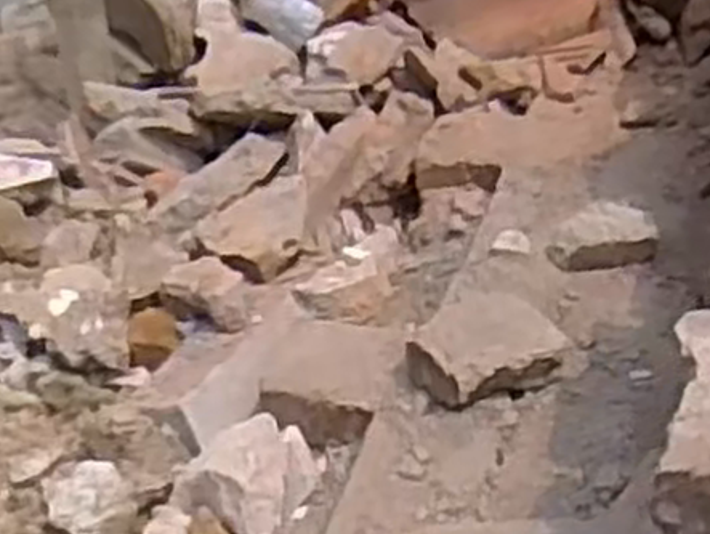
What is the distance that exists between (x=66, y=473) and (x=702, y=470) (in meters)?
0.71

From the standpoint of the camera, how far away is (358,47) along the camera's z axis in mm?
1559

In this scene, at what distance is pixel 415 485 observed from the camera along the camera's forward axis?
0.97 m

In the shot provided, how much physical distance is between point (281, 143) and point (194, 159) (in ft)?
0.41

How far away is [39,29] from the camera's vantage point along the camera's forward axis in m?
1.69

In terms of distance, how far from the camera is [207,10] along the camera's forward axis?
1733mm

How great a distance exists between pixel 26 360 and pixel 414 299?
387 millimetres

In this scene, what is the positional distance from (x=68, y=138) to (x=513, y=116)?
1.747 feet

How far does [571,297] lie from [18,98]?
0.92 meters

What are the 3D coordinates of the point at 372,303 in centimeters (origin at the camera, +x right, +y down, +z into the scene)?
(1.8, 3.7, 128.6)

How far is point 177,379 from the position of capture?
1.17 meters

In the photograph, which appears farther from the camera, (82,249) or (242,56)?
(242,56)

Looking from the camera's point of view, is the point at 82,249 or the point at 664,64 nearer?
the point at 82,249

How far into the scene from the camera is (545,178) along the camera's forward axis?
1356mm

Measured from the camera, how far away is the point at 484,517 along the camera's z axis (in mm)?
950

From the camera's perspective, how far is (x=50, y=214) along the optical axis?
1.43m

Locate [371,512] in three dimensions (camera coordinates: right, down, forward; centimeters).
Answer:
(1.3, 18.5, 96.0)

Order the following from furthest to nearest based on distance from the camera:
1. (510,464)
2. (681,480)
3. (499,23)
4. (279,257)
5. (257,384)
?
1. (499,23)
2. (279,257)
3. (257,384)
4. (510,464)
5. (681,480)

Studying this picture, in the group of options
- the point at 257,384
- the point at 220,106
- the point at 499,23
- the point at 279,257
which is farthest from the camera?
the point at 499,23

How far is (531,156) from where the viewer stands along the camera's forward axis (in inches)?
54.78

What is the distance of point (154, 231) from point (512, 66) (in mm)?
481

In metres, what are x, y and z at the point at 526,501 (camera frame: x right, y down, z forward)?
(0.131, 0.178, 0.959)

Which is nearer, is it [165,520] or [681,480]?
[681,480]
